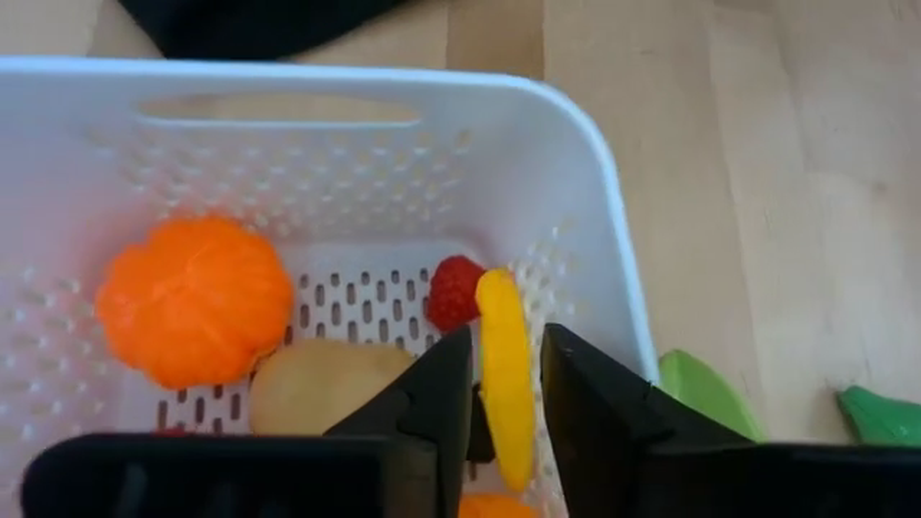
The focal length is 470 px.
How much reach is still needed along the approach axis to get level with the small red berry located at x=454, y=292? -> 4.9 cm
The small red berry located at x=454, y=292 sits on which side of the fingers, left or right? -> left
